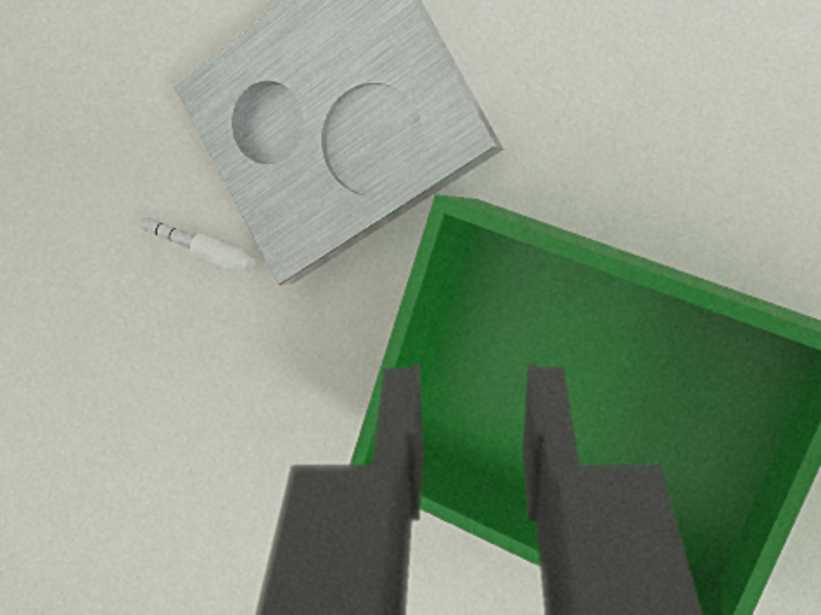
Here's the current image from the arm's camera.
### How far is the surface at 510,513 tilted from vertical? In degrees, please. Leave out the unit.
0

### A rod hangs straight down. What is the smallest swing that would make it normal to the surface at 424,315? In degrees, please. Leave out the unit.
90

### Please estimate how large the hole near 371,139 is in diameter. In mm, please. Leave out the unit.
44

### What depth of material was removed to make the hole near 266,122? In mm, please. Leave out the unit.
8

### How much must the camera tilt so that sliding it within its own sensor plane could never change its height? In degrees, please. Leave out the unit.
23

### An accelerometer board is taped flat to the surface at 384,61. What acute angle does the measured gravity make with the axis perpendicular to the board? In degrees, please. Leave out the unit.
0

